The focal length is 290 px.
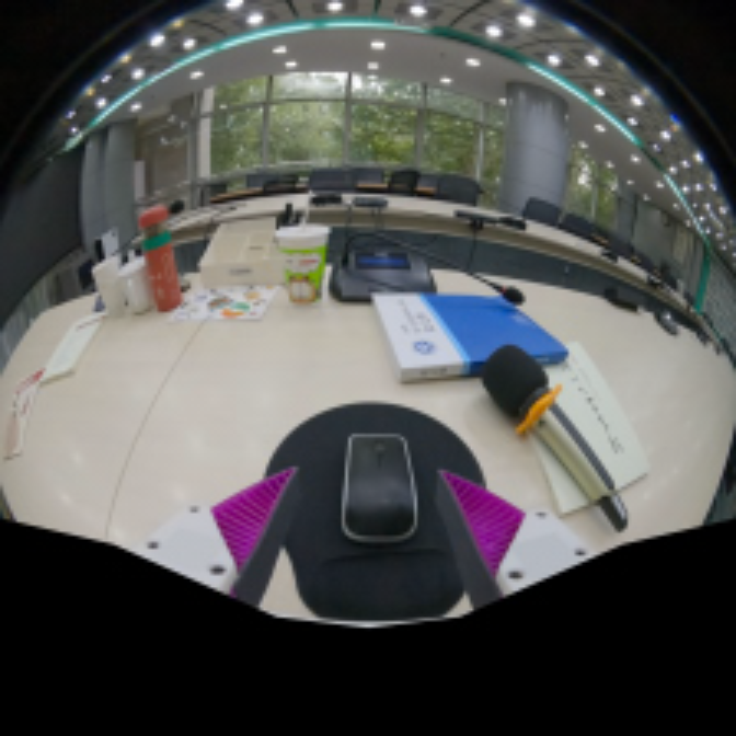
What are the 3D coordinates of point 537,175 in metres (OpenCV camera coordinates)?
(2.277, -2.581, 2.685)

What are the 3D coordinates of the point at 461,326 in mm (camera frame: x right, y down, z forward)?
(144, -62, 428)

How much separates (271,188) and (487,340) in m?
2.715

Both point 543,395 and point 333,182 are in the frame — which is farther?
point 333,182

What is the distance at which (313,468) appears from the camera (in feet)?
0.846

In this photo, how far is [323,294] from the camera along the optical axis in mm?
548

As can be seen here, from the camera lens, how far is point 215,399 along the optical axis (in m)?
0.319

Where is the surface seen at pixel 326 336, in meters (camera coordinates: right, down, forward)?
(-0.063, -0.046, 0.432)

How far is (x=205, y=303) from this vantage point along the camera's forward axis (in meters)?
0.507

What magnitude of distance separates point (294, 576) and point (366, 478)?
10.6 centimetres

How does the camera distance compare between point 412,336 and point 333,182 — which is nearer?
point 412,336

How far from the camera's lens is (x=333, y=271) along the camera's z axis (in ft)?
1.774

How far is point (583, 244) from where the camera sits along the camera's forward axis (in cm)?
181.9

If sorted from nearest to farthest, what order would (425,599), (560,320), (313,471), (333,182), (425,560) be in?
(425,599), (425,560), (313,471), (560,320), (333,182)

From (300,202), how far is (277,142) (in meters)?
3.703

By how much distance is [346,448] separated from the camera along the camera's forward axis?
0.278m

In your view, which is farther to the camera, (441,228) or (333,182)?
(333,182)

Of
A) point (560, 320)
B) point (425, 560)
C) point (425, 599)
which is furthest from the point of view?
point (560, 320)

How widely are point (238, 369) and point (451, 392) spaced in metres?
0.284

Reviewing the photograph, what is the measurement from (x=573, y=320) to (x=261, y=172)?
5.411 meters

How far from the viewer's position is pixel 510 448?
0.938 feet

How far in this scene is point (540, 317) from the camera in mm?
550

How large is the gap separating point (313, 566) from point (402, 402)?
8.23 inches
